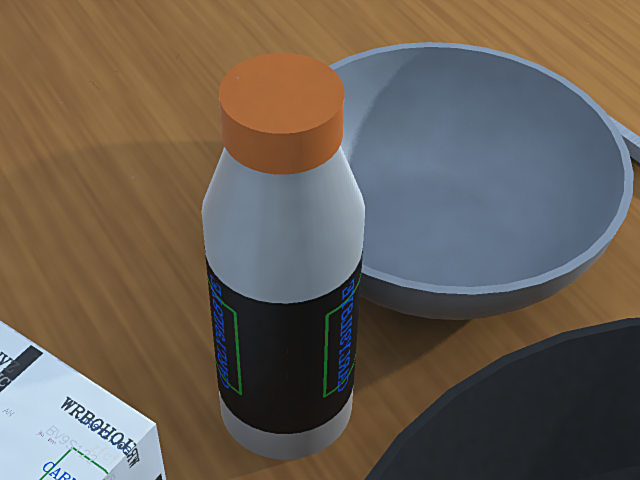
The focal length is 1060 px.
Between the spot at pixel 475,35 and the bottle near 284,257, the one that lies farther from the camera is the spot at pixel 475,35.
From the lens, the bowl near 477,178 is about 42 centimeters away.
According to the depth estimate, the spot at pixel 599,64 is 47 centimeters from the camera.
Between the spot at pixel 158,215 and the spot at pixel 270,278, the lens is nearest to the spot at pixel 270,278.
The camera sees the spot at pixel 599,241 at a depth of 34 centimeters.
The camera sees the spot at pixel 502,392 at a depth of 31 centimeters.
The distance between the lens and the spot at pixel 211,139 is 44 centimeters.
